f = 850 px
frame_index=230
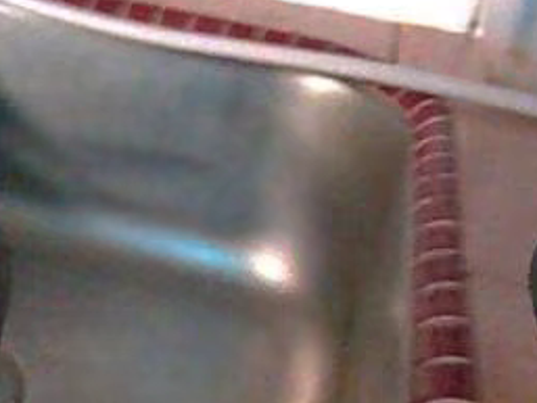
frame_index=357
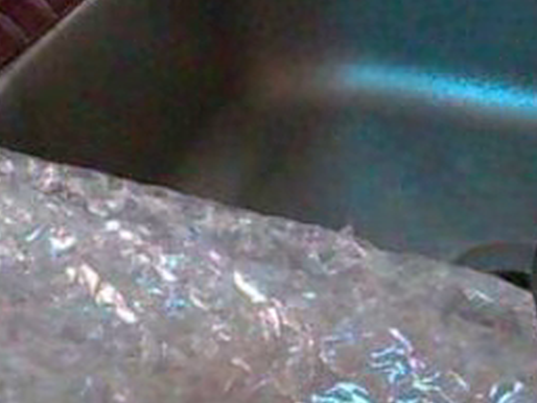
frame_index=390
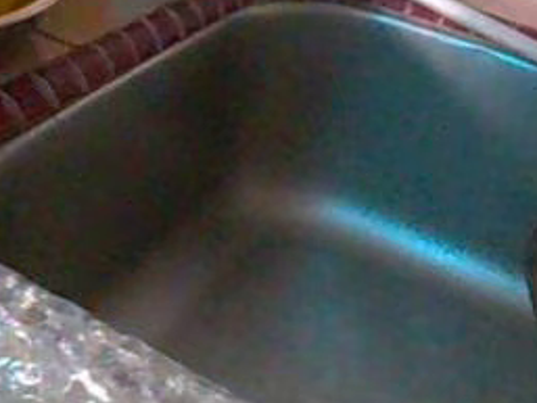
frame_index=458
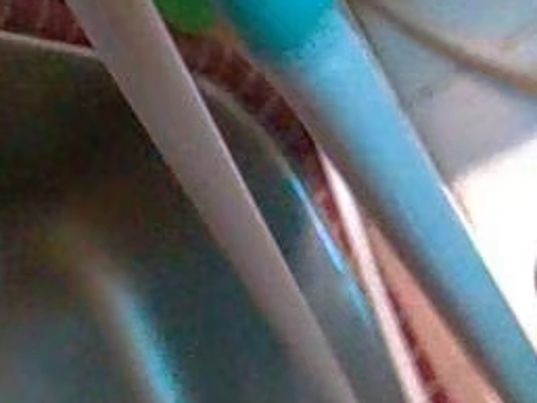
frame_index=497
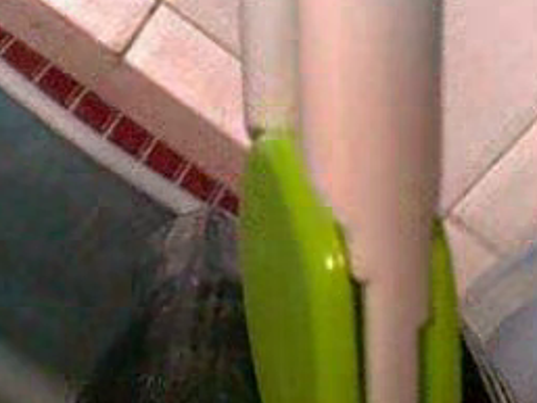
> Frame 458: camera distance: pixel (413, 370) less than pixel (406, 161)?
Nope.
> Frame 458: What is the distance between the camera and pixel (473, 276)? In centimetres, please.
8.5 centimeters or so.
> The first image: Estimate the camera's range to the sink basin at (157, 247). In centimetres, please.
50.5 centimeters from the camera.
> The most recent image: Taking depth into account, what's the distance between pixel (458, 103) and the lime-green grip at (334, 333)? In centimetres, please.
The distance is about 40.2 centimeters.
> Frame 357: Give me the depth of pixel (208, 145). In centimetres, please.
Somewhere near 46.2 centimeters.
